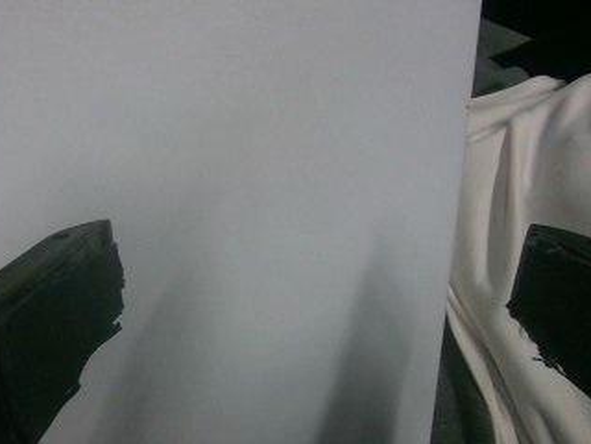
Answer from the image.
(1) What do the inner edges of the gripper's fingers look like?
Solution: They look ragged and torn, with small jagged bits sticking out.
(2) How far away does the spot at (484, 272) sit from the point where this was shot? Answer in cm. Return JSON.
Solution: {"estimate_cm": 19.1}
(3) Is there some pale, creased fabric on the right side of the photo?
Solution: Yes, there is.
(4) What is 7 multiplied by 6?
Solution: 42
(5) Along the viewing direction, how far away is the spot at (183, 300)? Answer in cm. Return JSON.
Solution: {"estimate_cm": 11.8}
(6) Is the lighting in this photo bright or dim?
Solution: Fairly dim
